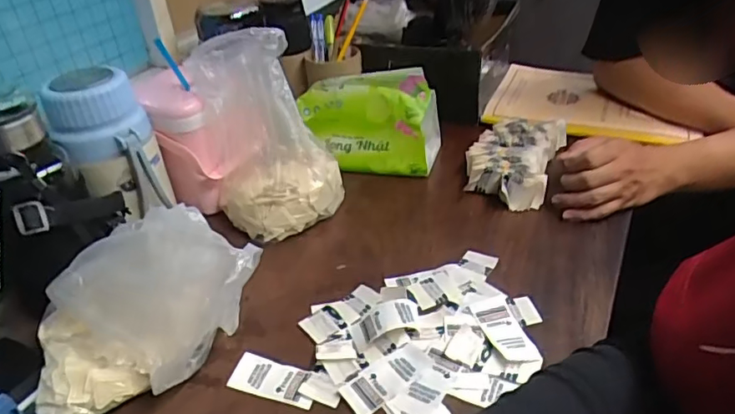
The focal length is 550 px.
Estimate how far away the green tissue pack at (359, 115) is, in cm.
75.4
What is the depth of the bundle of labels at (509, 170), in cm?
71.8
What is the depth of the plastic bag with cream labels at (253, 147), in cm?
65.0
